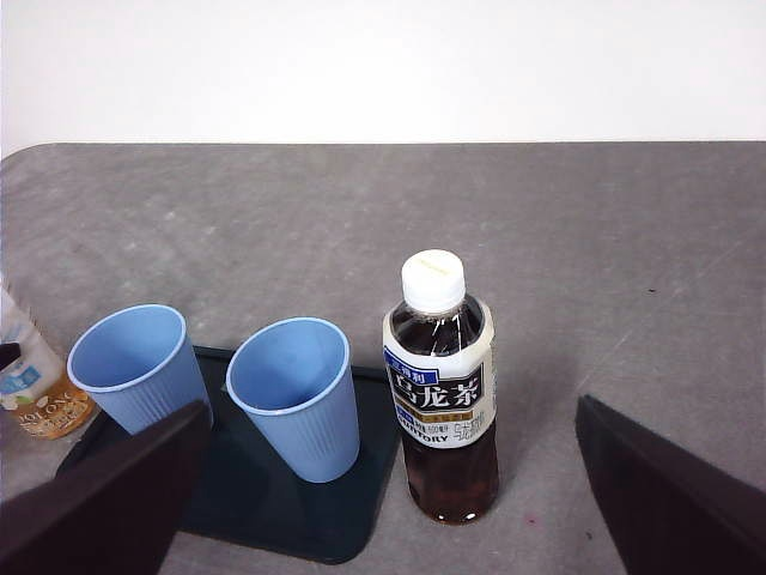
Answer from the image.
[request] Split the photo with one vertical cut so the bottle at (439,330) and the blue cup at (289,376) land in different parts: is the bottle at (439,330) in the left or right part?
[reply] right
[request] With one ping from a sonar on the camera, would it pick up the echo off the cap at (432,274) after the one off the blue cup?
[reply] no
[request] Would a rightward sideways sweep of the gripper, in the camera's view, be the direction that could clip the blue cup?
[reply] no
[request] Which half of the photo could be discarded by mistake without losing the part of the tray at (251,502), right or left?
[reply] right
[request] To move the tray at (251,502) off the picture by the shortest route, should it be slid left or right?
[reply] left
[request] Is `depth(the cap at (432,274)) - depth(the blue cup)` negative or positive?
[reply] negative
